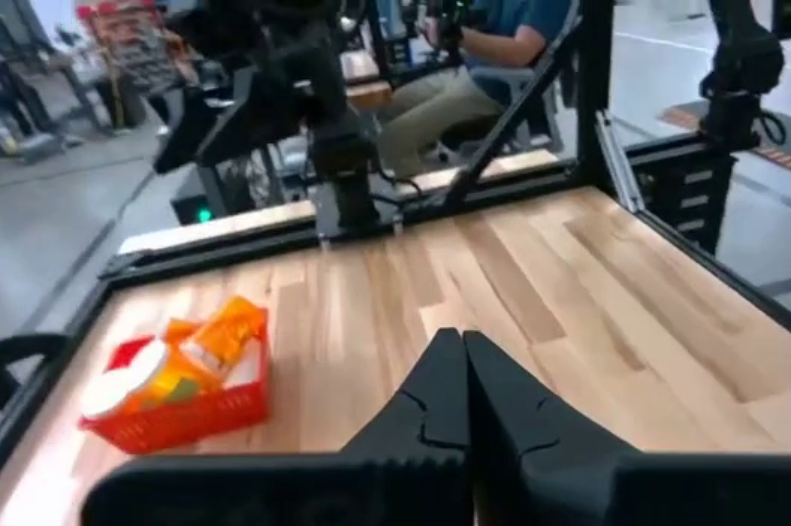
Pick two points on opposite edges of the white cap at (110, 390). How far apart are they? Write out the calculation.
True span ≈ 4.8 cm
Edges: (81, 408), (130, 379)
Span in pixels = √((130 - 81)² + (408 - 379)²) = 57 px
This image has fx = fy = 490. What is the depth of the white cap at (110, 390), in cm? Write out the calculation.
Depth = focal length × true span / span in pixels = 490 × 4.8 / 57 = 41.3 cm
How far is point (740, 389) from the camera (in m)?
0.39
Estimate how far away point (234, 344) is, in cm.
43.9
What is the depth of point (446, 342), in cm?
9.7
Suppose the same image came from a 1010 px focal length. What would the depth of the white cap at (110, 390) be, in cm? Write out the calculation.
Depth = focal length × true span / span in pixels = 1010 × 4.8 / 57 = 85.1 cm
